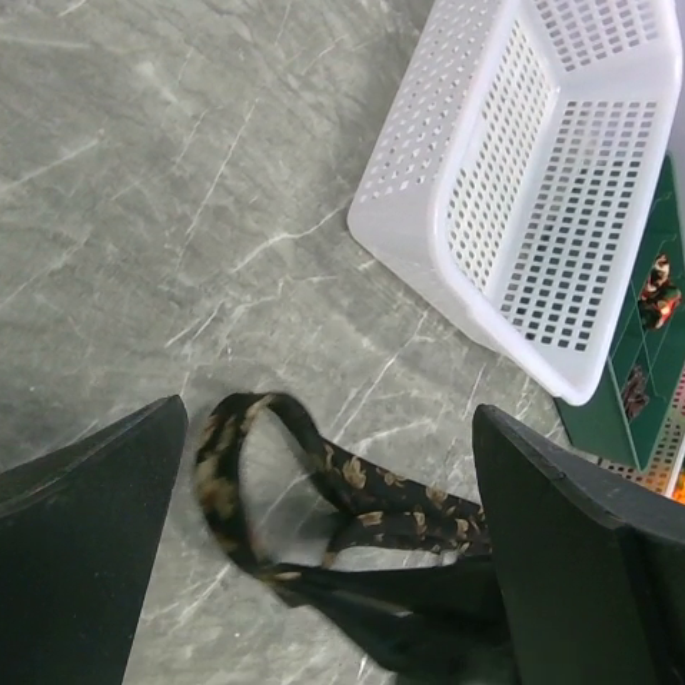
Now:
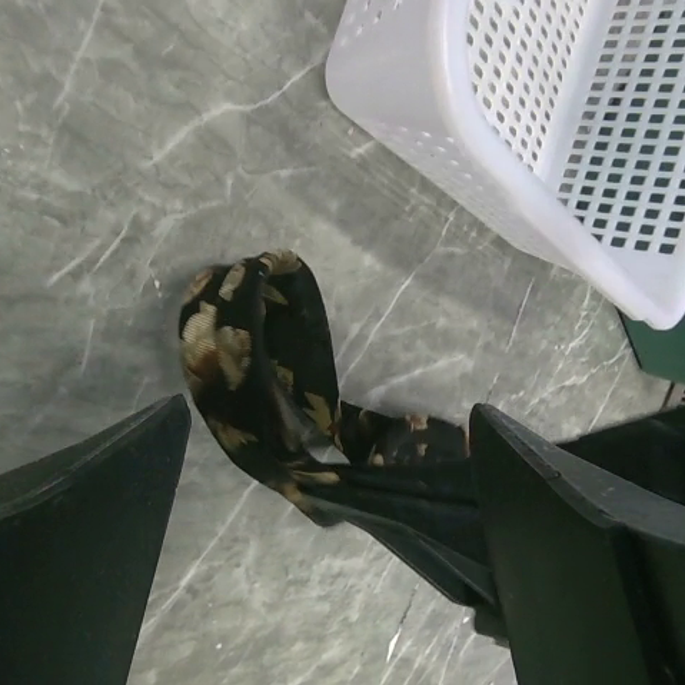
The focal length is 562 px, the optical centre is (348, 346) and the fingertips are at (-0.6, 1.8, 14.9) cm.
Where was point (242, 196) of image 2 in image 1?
[287, 294]
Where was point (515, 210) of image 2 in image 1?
[471, 316]
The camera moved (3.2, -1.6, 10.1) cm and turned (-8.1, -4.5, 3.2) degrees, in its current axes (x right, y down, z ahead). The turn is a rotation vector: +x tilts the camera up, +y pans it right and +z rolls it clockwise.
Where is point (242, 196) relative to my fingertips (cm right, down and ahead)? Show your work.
Same point in image 1: (287, 294)
Lens distortion: small
Corrected for the turn = (287, 294) rotated by (8.1, 4.5, -3.2) degrees = (325, 215)
Parallax in x = 325 - 242 = 83 px
Pixels from centre = 325 - 348 = -23 px
Depth = (focal length * move right - pixels from centre * move ahead) / parallax = (562 * 3.2 - (-23) * 10.1) / 83 = (1798.4 - (-232.3)) / 83 = 2030.7 / 83 = 24.5 cm
Right of the camera = (x - centre x) * depth / focal length = (242 - 348) * 24.5 / 562 = -4.6 cm
Down from the camera = (y - centre y) * depth / focal length = (196 - 346) * 24.5 / 562 = -6.5 cm
From the fingertips = (right, down, depth) - fingertips = (-4.6, -6.5, 24.5) - (-0.6, 1.8, 14.9) = (-4.0, -8.3, 9.6) cm
Between the fingers? no
